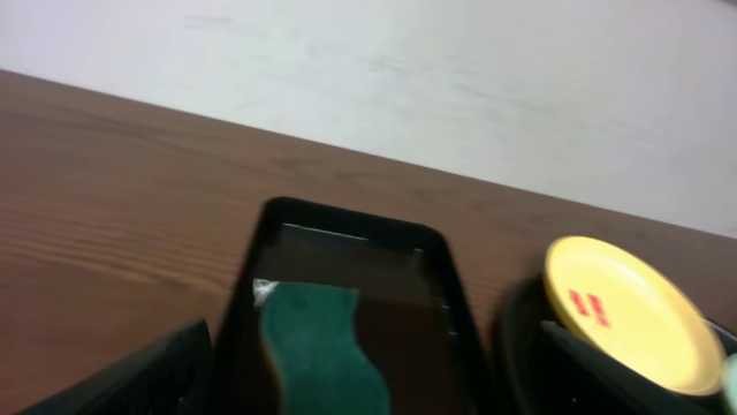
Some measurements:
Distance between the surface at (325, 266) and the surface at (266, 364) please 117mm
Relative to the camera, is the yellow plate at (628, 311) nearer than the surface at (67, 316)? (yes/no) No
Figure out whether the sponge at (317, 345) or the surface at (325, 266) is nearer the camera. The sponge at (317, 345)
